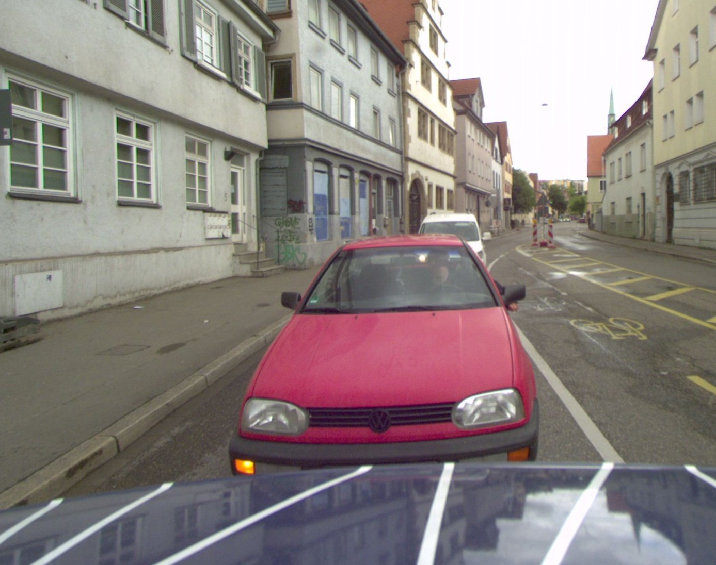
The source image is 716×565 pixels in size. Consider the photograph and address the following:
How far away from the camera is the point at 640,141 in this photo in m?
26.6

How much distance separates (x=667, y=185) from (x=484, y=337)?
26.2 metres

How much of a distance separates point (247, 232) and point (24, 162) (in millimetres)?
6754

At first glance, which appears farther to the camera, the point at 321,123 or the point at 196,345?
the point at 321,123

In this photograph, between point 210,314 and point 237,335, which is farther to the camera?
point 210,314

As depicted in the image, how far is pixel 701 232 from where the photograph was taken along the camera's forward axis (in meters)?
18.3

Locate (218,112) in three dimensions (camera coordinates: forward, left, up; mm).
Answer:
(11552, 3154, 4033)

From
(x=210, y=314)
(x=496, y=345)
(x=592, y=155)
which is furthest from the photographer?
(x=592, y=155)

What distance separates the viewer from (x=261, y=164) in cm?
1484

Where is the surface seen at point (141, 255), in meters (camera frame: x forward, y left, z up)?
(9.66, 3.84, 0.57)

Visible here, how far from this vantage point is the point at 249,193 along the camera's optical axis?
1385cm

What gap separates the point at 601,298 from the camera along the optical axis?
8.99m

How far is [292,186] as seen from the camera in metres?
14.7

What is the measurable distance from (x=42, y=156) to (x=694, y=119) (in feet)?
77.6

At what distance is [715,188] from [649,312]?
14.8 meters

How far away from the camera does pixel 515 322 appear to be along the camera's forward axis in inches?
129

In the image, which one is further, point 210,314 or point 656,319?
point 210,314

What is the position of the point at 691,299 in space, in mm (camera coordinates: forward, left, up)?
(8301, -6614, -394)

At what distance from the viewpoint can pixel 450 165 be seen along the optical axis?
3128 centimetres

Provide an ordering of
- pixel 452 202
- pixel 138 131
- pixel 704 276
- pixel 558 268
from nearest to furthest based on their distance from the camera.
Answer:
pixel 138 131 → pixel 704 276 → pixel 558 268 → pixel 452 202

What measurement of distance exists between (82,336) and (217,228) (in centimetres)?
497

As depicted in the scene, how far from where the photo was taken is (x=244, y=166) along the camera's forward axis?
1377cm

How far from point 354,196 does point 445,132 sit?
15416 mm
